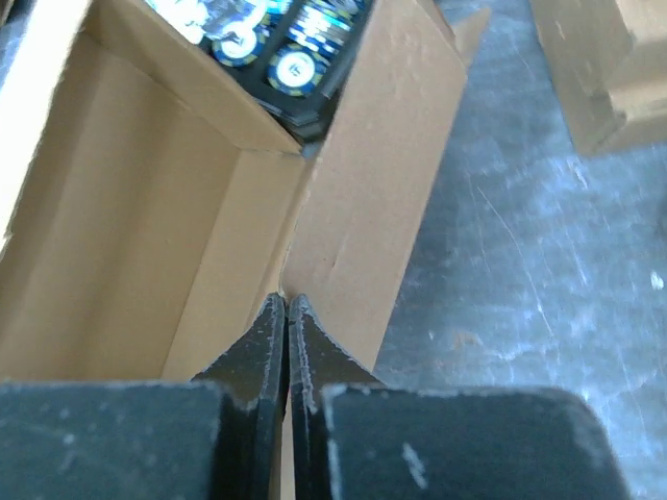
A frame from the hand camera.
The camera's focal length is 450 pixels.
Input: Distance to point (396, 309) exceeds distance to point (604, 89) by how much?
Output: 7 cm
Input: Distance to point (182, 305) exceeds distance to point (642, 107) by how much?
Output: 6 cm
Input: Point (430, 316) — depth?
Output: 33 cm
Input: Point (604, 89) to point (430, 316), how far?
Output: 17 cm
